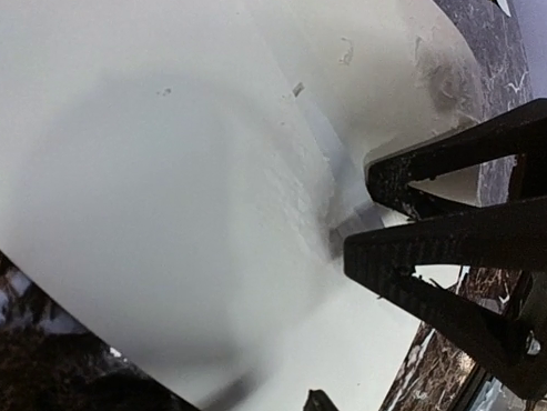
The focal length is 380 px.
> How far does point (512, 74) lie from the point of view of this shot? A rough figure will do.
37 cm
> In three-dimensional space, how far apart are point (261, 407) and point (397, 407)? A rough figure will do.
11 cm
> Work out whether point (276, 140) or point (397, 407) is the more distant one.
point (397, 407)
